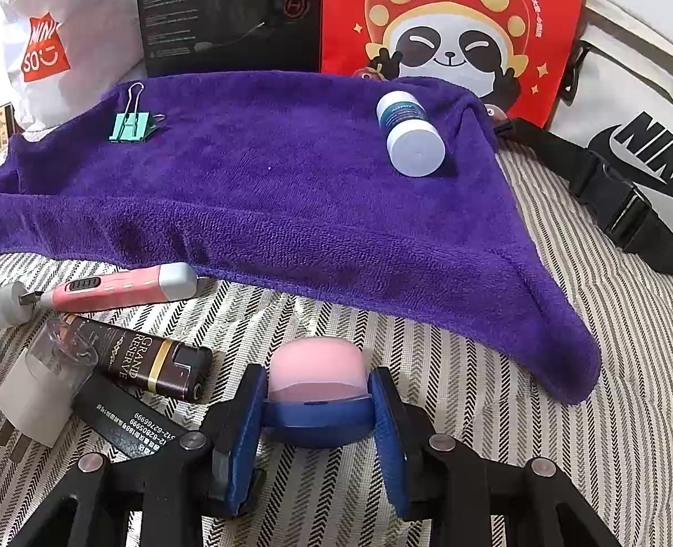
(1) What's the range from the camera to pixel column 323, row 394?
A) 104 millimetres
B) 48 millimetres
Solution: A
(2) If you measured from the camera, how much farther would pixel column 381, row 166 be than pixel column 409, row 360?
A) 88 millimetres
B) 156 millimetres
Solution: A
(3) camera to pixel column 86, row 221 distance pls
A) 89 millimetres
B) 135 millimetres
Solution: B
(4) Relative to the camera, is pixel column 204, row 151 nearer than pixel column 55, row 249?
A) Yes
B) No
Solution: B
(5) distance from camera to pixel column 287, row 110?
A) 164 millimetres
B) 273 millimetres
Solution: B
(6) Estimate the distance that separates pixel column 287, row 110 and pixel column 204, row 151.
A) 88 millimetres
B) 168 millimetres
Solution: A
